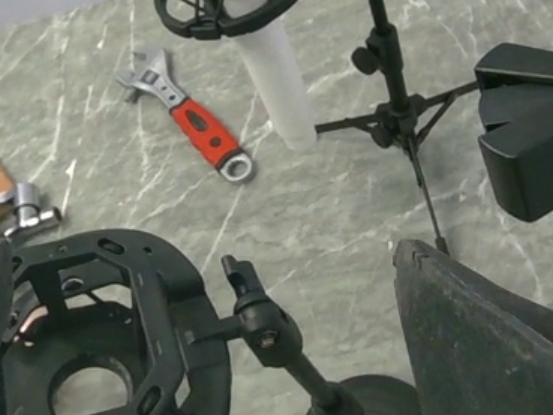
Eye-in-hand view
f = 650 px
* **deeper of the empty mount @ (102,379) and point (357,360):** Point (357,360).
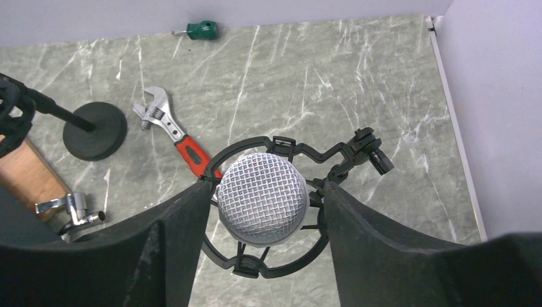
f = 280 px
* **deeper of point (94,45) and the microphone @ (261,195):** Point (94,45).
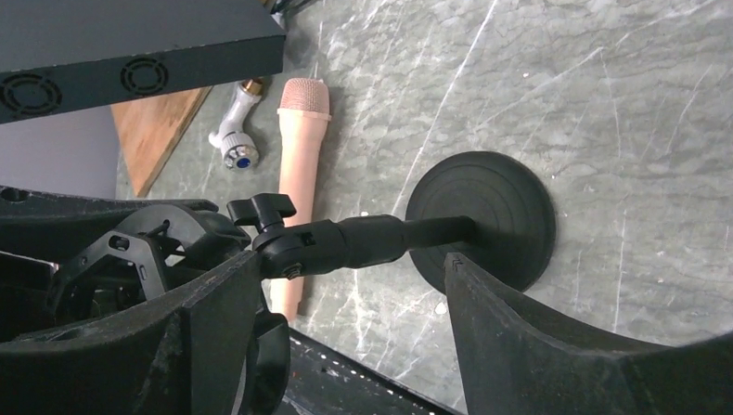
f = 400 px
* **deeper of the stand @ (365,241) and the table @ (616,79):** The table.
